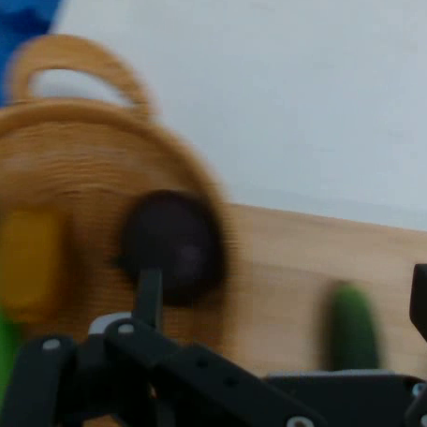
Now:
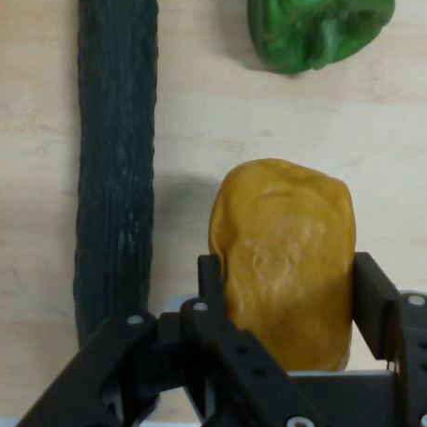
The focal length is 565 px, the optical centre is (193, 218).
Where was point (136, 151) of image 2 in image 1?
out of view
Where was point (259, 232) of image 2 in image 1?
out of view
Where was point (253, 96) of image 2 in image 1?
out of view
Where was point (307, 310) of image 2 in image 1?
out of view
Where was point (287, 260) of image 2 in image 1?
out of view
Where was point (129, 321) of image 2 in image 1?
on the gripper
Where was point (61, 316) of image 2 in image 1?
out of view
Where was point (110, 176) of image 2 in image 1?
out of view
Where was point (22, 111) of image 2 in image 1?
out of view
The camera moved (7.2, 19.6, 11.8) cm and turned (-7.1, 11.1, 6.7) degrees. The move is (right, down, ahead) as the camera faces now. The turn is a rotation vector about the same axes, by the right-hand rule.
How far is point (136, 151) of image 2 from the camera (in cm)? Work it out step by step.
Same point in image 1: out of view, so can't triangulate
Depth by eye ≈ 25.9 cm
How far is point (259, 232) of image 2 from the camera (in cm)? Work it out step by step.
Same point in image 1: out of view, so can't triangulate
Depth by eye ≈ 18.1 cm
